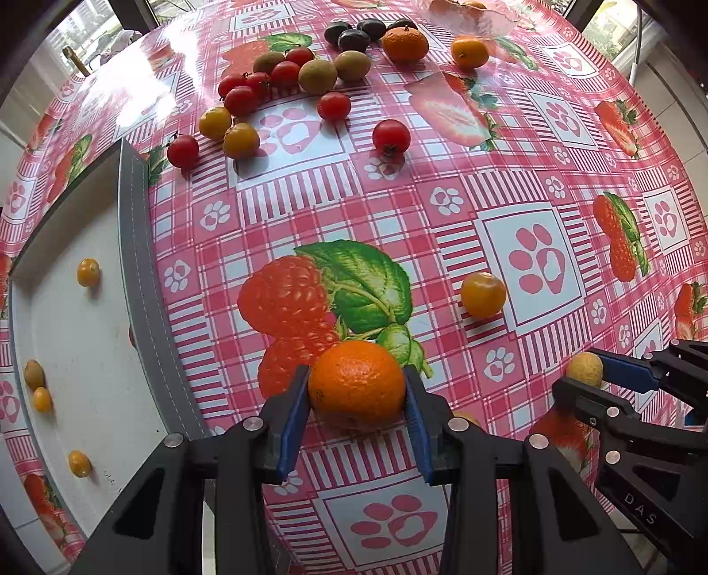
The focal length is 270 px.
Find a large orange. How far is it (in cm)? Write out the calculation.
Pixel: (355, 386)
Edge pixels: (308, 378), (404, 391)
Size in pixels = sqrt((404 - 308)^2 + (391 - 378)^2) = 97 px
True size ≈ 3.7 cm
Depth = focal length * true size / size in pixels = 270 * 3.7 / 97 = 10.3 cm
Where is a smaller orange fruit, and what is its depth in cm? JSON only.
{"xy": [482, 292], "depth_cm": 11.8}
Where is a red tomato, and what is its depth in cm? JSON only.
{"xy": [335, 104], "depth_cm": 13.3}
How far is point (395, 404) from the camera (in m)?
0.097
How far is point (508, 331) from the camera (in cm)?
13.4
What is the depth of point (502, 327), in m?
0.134
